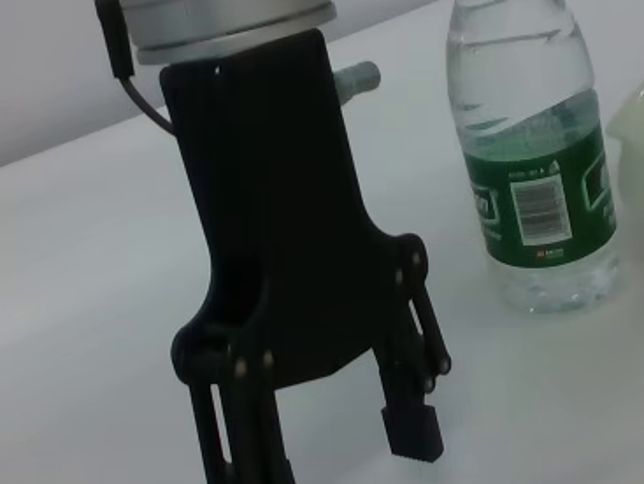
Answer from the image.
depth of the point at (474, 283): 20.3 inches.
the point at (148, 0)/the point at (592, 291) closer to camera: The point at (148, 0).
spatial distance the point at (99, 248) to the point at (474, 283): 10.3 inches.
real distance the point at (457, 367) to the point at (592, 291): 2.7 inches.
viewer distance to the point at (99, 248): 26.3 inches.
